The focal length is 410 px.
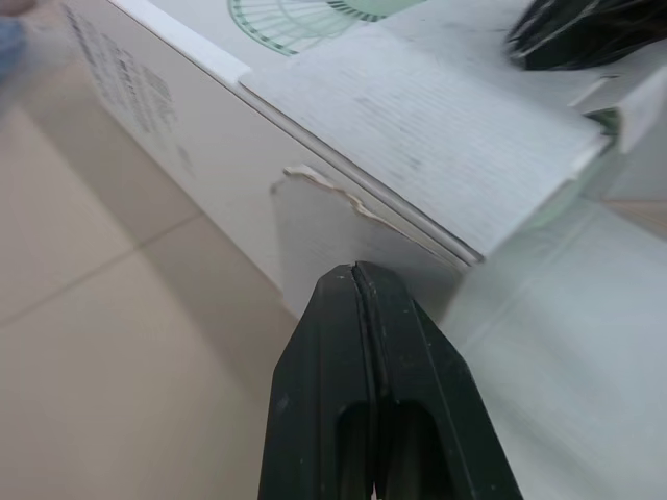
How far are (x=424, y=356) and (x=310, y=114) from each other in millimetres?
66

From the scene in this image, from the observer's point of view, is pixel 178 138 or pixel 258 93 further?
pixel 178 138

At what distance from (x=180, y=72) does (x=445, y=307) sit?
0.114 m

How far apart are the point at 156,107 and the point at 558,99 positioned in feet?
0.497

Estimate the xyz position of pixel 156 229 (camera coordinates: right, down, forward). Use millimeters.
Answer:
(-88, -10, 202)

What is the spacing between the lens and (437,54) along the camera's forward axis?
4.59 inches

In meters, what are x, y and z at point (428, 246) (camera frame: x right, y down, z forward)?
(0.019, -0.001, 0.081)

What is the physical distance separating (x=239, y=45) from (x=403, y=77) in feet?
0.187

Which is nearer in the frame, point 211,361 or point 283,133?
point 283,133

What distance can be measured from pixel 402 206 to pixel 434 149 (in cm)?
2.0

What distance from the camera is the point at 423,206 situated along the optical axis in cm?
8.3

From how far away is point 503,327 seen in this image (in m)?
0.165

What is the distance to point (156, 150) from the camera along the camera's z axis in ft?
0.677

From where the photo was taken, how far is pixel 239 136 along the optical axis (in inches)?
4.90

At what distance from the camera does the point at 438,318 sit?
9.1cm

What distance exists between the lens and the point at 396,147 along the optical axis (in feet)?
0.309

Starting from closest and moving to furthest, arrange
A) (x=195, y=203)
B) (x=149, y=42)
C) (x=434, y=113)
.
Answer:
1. (x=434, y=113)
2. (x=149, y=42)
3. (x=195, y=203)

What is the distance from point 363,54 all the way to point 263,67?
29mm

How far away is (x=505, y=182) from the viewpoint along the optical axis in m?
0.088

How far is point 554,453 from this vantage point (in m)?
0.140

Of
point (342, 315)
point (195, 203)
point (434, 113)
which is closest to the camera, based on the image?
point (342, 315)

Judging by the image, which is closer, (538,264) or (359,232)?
(359,232)

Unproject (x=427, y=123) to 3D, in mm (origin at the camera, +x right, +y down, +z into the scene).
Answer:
(23, -31, 99)
